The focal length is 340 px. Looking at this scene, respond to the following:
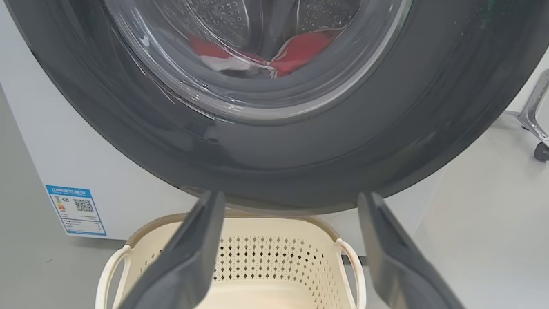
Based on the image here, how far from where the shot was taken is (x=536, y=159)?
96.5 centimetres

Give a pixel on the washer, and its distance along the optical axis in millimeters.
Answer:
(27, 131), 455 millimeters

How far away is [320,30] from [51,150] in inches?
15.19

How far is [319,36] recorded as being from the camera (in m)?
0.403

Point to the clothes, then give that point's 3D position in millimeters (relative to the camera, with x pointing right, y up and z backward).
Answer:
[304, 52], at (37, 124, -415)

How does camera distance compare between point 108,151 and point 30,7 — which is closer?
point 30,7

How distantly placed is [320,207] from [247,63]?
0.207 m

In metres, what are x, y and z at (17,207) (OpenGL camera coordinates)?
(-0.475, -0.098, -0.639)

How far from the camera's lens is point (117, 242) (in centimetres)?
59.4

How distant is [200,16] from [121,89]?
0.132 metres

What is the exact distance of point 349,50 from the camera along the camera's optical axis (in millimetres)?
385

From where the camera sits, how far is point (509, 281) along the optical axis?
0.587 metres

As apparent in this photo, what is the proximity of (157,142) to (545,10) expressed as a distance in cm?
36.4

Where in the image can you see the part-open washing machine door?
(476, 76)

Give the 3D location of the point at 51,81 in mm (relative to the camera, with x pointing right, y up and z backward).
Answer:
(-260, 85, -410)

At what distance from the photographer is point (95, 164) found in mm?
473

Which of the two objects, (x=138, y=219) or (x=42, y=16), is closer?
(x=42, y=16)

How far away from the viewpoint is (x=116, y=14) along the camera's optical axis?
0.369 meters

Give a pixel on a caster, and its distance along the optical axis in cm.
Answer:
(543, 151), 94.4 cm

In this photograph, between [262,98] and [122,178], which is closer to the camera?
[262,98]

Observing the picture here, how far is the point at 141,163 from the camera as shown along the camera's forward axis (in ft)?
1.299
